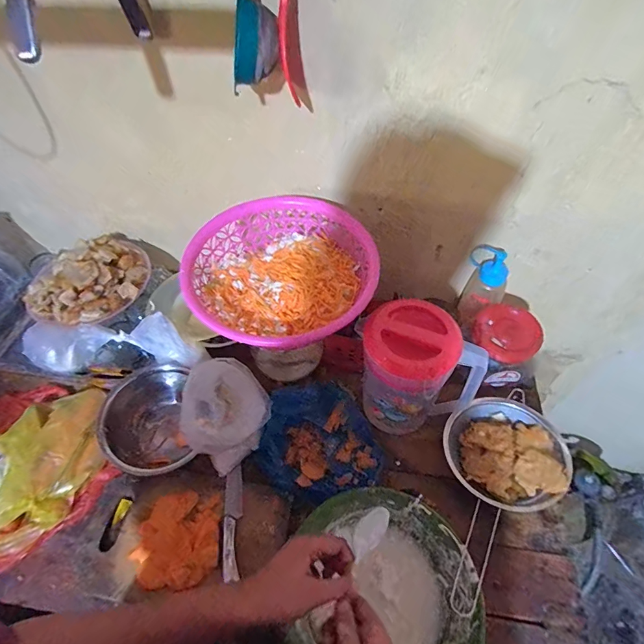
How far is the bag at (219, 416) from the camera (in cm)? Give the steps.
Opposite edges: (224, 358), (224, 476)
True size across the view ≈ 18.6 cm
Apparent size = 476 - 358 = 118 px
Focal length ≈ 390 px
Depth = focal length × true size / apparent size = 390 × 18.6 / 118 = 61.5 cm
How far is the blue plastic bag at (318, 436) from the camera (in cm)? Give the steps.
Opposite edges: (254, 454), (382, 454)
True size across the view ≈ 20.6 cm
Apparent size = 382 - 254 = 128 px
Depth = focal length × true size / apparent size = 390 × 20.6 / 128 = 62.8 cm
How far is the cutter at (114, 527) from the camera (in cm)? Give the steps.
Opposite edges: (128, 496), (101, 552)
True size across the view ≈ 9.5 cm
Apparent size = √((128 - 101)² + (552 - 496)²) = 62 px
Depth = focal length × true size / apparent size = 390 × 9.5 / 62 = 59.8 cm
